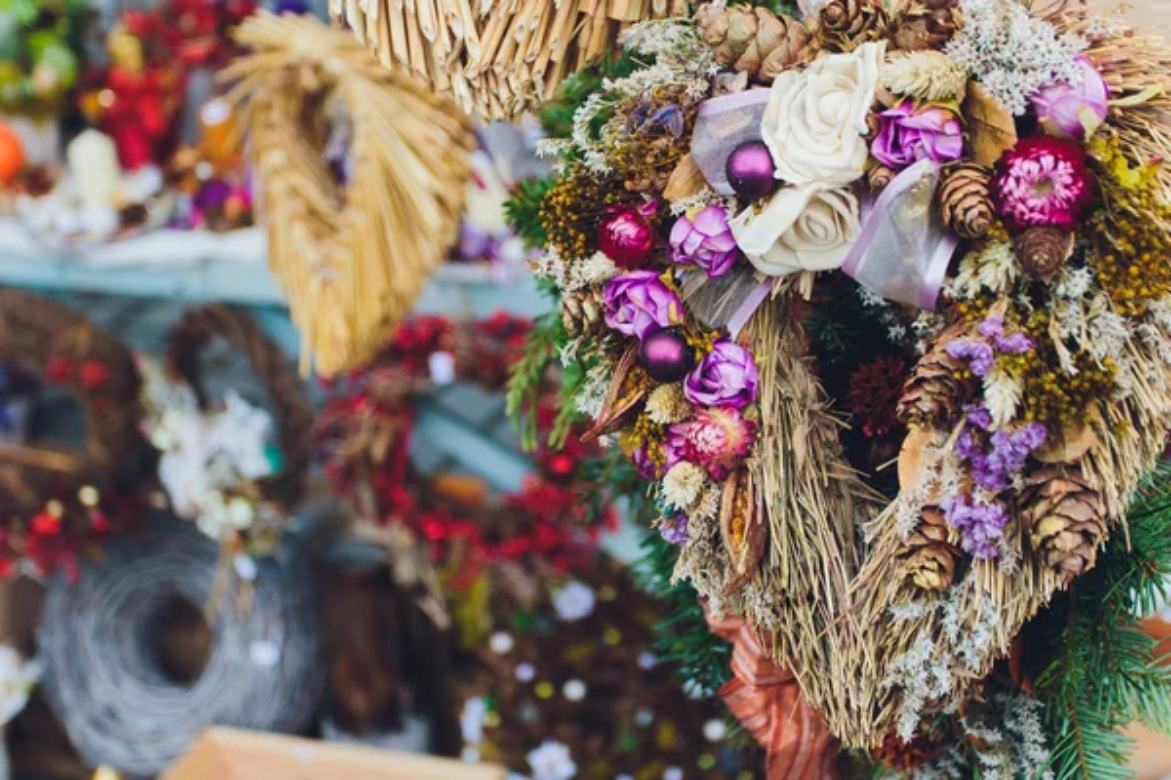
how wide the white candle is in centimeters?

5.0

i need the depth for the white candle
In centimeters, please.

166.4

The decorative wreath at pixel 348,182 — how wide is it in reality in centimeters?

18.3

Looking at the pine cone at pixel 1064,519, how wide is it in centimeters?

3.3

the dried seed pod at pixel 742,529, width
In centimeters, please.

2.0

